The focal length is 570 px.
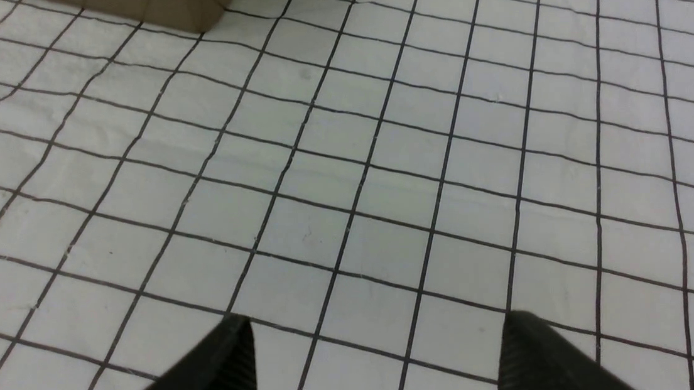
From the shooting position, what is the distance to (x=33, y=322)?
0.976 ft

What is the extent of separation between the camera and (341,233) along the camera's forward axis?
0.33 metres

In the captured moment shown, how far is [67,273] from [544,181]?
0.29 metres

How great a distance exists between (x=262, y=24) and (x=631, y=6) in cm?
30.3

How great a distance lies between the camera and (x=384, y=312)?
0.30 m

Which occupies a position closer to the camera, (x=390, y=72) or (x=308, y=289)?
(x=308, y=289)

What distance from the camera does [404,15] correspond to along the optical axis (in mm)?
456

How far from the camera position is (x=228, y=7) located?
0.45 m

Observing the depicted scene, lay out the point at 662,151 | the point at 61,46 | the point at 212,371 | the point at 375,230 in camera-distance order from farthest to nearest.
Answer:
the point at 61,46
the point at 662,151
the point at 375,230
the point at 212,371

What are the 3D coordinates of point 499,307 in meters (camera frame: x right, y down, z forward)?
(0.083, 0.062, 0.309)

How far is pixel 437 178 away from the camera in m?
0.36

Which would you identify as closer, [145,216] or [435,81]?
[145,216]

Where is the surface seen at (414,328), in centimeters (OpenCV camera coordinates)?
(3.6, 7.1, 30.0)

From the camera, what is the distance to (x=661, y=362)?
29.3cm

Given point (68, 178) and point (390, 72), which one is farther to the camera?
point (390, 72)

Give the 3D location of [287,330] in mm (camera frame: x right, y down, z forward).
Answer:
(-31, 71, 298)

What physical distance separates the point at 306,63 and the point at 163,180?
13.6 centimetres

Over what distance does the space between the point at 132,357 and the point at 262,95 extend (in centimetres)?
19.2

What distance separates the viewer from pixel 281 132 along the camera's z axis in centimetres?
37.8

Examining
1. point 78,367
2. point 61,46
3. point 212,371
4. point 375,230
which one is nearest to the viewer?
point 212,371

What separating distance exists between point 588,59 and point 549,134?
0.09 m

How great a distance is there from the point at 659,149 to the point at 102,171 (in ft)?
1.18

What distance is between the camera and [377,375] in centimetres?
28.5
